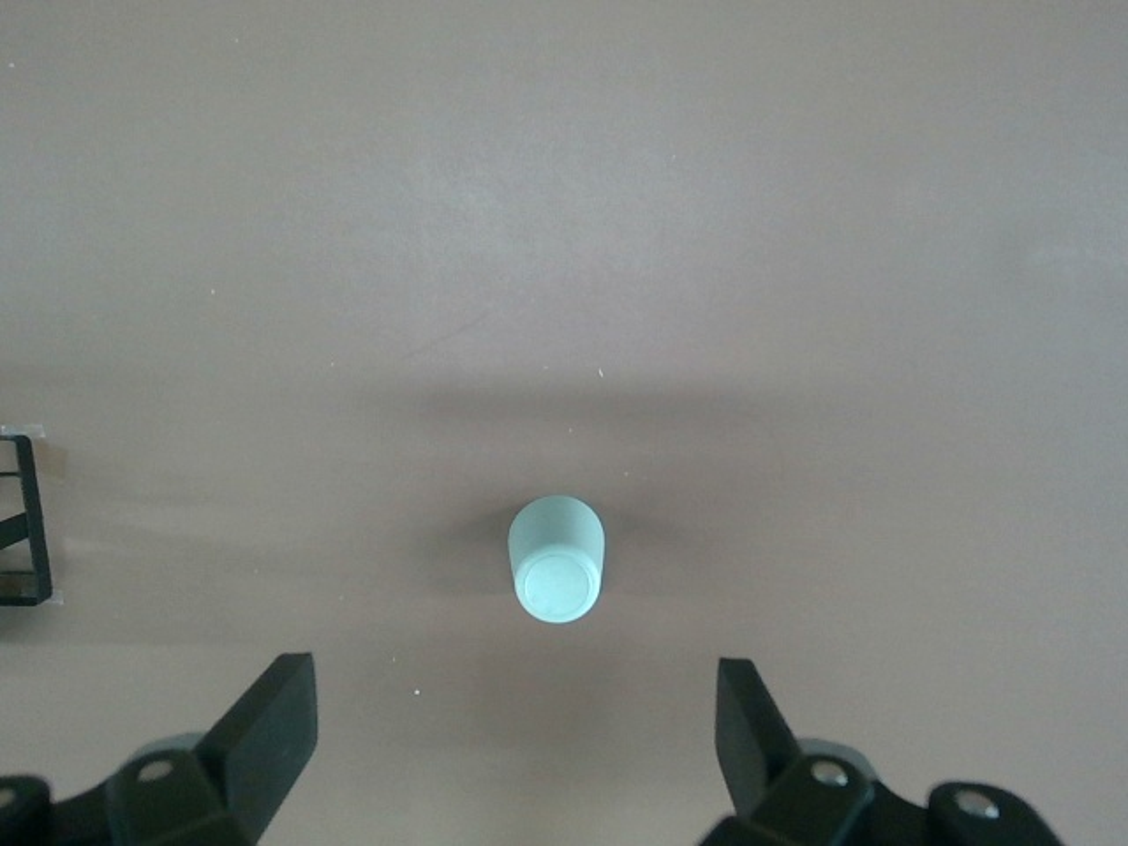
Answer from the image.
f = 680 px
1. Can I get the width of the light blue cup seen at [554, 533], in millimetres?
61 millimetres
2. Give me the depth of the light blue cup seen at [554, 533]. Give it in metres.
0.463 metres
